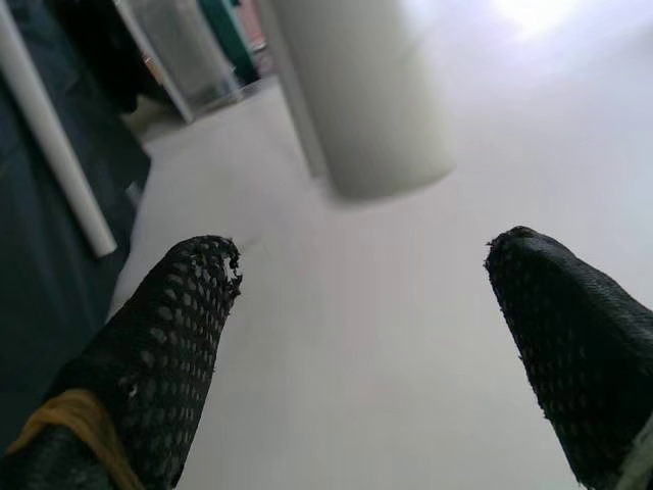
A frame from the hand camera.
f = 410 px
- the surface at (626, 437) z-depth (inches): 2
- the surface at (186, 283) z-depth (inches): 3
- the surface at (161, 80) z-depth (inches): 36
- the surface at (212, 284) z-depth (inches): 3
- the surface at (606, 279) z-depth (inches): 3
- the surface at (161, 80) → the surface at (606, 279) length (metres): 0.99
